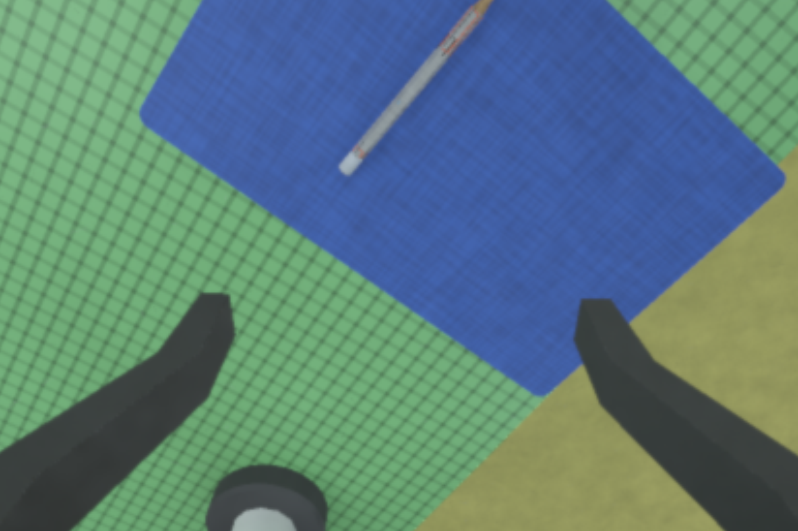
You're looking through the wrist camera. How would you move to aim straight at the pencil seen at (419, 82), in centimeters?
0.7 to the right / 1.8 up
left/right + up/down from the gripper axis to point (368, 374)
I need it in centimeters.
2.3 to the left / 17.6 down
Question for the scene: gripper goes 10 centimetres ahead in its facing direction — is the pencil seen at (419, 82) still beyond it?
Yes.
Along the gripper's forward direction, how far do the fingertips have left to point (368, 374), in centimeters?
19.4
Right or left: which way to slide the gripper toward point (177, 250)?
left
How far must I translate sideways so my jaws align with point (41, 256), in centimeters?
22.5 to the left
